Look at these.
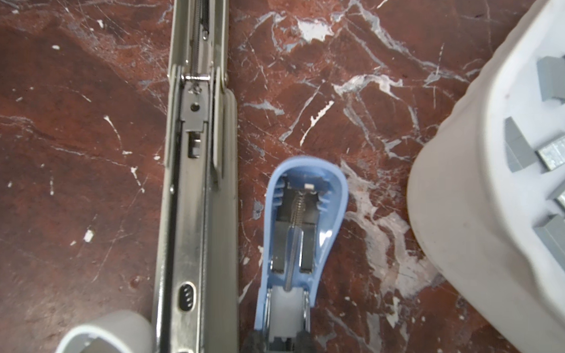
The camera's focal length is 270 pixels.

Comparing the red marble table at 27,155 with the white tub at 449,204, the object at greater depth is the red marble table.
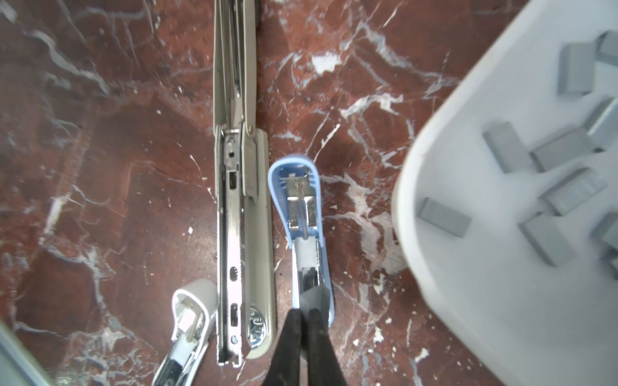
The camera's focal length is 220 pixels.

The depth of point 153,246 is 18.1 centimeters.
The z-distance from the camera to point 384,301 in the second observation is 14.6 centimeters.
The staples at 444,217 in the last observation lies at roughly 13.5 centimeters from the camera.
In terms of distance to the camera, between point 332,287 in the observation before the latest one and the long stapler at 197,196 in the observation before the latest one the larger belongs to point 332,287 in the observation before the latest one.
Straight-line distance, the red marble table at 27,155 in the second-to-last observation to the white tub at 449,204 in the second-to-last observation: 18.8 centimeters.
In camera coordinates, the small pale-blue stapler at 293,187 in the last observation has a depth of 12.2 centimeters.
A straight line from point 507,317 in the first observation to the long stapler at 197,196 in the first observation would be 12.9 centimeters long.
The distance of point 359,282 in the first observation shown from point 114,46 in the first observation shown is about 17.4 centimeters.
